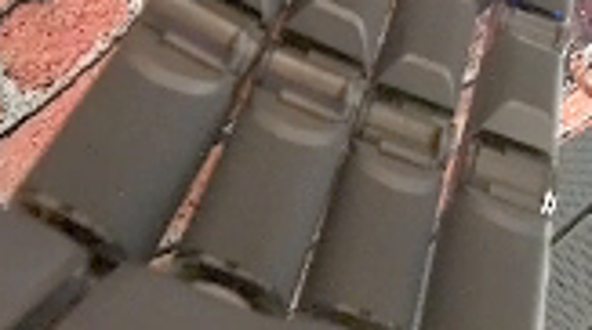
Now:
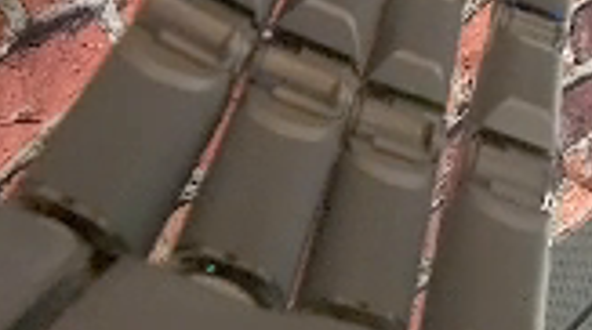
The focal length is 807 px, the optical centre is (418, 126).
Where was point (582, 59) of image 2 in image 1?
out of view
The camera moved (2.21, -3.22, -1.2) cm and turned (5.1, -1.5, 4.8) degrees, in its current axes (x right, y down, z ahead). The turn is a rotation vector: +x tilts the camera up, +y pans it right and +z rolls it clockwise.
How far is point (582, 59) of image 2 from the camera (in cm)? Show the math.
In image 1: out of view, so can't triangulate
Estimated depth ≈ 82.0 cm
